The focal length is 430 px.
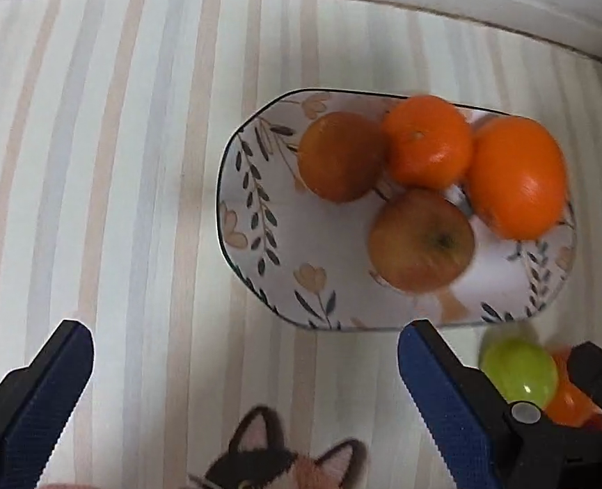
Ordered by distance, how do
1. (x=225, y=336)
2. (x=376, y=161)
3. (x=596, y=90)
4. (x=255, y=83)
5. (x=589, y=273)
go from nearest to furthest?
1. (x=376, y=161)
2. (x=225, y=336)
3. (x=255, y=83)
4. (x=589, y=273)
5. (x=596, y=90)

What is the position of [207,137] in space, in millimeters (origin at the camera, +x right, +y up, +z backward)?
(-64, 74, -284)

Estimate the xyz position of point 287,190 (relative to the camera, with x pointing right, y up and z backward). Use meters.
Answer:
(-0.009, 0.035, -0.279)

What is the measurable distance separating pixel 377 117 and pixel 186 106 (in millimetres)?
135

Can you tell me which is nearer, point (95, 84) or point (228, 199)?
point (228, 199)

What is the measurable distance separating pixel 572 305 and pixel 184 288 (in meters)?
0.32

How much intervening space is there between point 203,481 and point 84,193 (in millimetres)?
214

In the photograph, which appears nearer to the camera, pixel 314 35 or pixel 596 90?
pixel 314 35

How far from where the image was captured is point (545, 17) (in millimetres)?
325

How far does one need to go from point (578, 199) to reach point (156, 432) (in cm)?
39.0

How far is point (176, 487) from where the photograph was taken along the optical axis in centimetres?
24.6

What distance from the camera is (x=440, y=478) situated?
27.5 cm

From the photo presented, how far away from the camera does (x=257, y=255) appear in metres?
0.26

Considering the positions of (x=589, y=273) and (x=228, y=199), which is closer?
(x=228, y=199)

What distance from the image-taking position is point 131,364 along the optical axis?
25.4 centimetres

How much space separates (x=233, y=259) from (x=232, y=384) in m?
0.08

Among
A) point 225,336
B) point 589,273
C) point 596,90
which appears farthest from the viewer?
point 596,90

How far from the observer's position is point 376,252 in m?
0.24

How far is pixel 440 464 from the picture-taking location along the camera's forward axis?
276mm

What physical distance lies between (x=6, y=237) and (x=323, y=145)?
0.23m

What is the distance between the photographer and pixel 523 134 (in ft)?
0.80

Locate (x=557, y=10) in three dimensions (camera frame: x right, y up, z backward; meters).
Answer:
(0.263, 0.217, -0.318)

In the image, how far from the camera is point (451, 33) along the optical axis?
1.097 feet
